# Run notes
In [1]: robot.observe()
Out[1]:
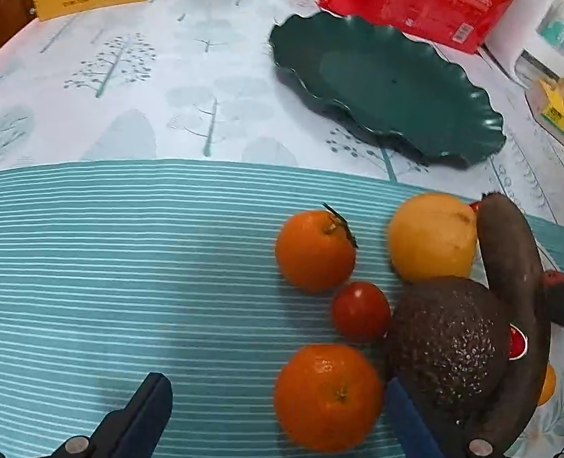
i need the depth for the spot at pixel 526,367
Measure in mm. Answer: 118 mm
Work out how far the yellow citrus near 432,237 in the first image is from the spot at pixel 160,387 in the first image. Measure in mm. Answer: 134 mm
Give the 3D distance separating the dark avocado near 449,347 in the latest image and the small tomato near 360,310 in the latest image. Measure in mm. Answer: 45 mm
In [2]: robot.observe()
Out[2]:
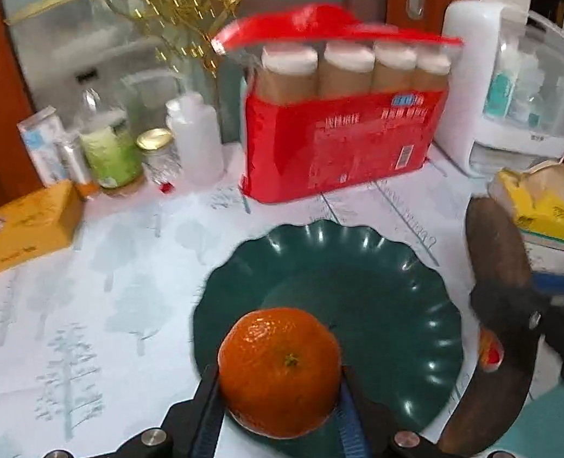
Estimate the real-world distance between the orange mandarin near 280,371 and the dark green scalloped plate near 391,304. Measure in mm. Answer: 239 mm
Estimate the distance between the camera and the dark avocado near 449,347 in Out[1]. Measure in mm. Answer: 113 mm
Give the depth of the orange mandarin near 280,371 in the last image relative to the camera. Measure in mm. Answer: 94 mm
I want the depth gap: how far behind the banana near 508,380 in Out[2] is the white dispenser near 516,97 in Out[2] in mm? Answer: 307 mm
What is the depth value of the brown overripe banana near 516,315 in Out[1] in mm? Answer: 127 mm
